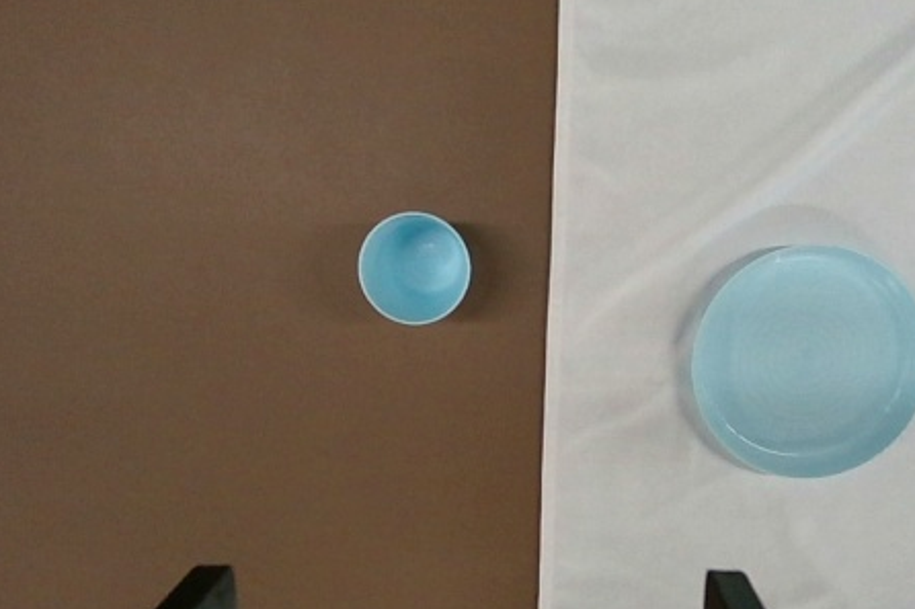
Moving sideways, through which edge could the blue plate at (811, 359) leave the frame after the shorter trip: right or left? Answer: right
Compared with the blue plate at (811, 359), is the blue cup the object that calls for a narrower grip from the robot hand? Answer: yes
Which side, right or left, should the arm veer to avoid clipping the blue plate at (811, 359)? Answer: left
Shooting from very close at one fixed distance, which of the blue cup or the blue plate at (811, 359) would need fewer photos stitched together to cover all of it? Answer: the blue cup
